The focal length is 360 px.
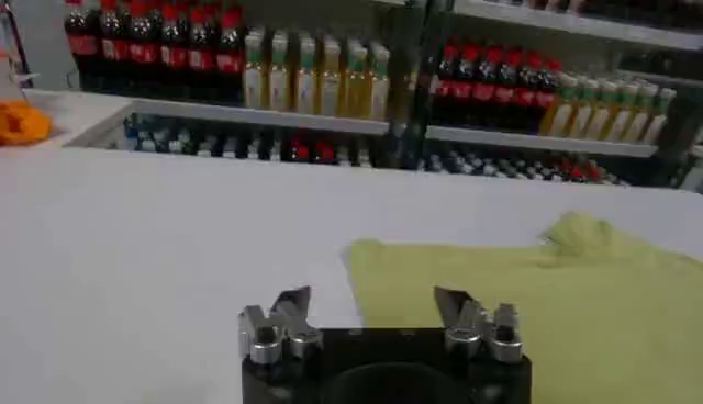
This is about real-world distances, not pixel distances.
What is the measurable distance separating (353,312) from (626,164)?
1609 millimetres

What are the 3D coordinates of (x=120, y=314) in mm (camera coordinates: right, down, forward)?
(-187, 87, 289)

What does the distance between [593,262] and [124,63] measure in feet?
3.674

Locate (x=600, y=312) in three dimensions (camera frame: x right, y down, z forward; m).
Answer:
(0.253, 0.108, 0.367)

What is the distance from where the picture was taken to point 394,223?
1.551ft

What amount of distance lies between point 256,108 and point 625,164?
4.759ft

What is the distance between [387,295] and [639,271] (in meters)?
0.325

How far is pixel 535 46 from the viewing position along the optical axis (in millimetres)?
1386

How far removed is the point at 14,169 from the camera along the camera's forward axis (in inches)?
18.01

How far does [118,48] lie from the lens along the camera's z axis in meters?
0.923

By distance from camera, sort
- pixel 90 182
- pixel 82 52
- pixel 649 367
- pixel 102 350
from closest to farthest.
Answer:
pixel 102 350, pixel 649 367, pixel 90 182, pixel 82 52

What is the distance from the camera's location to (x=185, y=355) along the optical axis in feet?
0.872

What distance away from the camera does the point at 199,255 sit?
36.5 centimetres

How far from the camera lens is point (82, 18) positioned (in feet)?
2.938

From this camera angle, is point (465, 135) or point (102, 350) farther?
point (465, 135)

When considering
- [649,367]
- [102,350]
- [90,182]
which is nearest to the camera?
[102,350]

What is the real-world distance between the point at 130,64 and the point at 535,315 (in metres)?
1.083

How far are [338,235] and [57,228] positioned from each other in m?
0.294

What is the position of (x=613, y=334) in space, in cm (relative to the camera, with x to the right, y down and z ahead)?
(24.8, 12.1, 34.2)

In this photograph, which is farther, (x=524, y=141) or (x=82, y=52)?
(x=524, y=141)

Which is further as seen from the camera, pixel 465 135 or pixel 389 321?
pixel 465 135

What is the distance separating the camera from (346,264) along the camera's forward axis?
0.386m

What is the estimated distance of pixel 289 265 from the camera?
371mm
